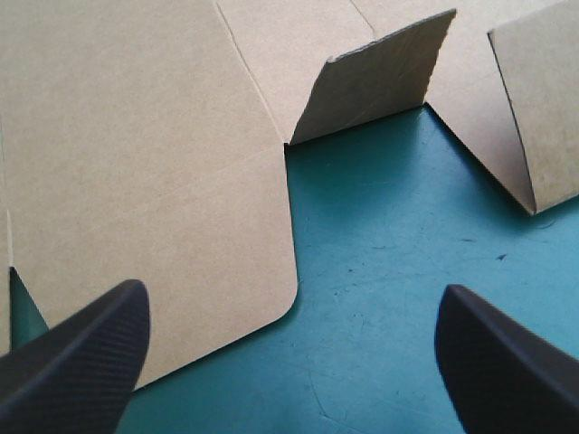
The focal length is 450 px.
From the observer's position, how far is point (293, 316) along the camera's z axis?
0.236m

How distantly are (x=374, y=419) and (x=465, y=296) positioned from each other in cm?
12.7

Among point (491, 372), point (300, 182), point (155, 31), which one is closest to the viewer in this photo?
point (491, 372)

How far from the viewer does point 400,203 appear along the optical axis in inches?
10.36

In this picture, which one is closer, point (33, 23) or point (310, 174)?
point (310, 174)

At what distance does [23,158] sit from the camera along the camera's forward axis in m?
0.311

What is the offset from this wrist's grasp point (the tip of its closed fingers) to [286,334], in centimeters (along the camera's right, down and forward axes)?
(-0.2, 4.0, 11.0)

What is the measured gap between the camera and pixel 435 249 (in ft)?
0.809

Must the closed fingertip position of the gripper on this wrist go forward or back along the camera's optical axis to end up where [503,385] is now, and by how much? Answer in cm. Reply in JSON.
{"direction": "back", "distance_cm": 3.3}

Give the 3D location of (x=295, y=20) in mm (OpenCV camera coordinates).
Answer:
(5, -138, 351)

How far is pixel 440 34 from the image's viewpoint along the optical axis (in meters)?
0.226

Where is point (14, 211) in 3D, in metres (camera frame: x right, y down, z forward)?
(-0.176, 0.010, 0.291)

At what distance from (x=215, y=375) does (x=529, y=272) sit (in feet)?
0.558

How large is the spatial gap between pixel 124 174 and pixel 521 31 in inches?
9.47

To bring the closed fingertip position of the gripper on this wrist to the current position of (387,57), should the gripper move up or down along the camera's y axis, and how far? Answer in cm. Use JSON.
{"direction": "up", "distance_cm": 10.2}

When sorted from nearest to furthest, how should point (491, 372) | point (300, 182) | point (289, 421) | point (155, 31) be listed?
point (491, 372), point (289, 421), point (300, 182), point (155, 31)

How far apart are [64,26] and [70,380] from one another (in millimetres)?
368

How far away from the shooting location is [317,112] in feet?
0.836

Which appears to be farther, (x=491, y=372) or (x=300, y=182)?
(x=300, y=182)

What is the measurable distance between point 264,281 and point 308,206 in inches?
2.08

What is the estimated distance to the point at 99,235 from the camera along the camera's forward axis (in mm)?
274

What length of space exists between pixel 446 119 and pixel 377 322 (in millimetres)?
140

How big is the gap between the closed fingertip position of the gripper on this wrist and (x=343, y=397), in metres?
0.116

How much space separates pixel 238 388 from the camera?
0.222 m

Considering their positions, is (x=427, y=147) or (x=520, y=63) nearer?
(x=520, y=63)

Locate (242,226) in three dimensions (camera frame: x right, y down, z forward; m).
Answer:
(-0.028, 0.018, 0.266)

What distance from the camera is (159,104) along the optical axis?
320 millimetres
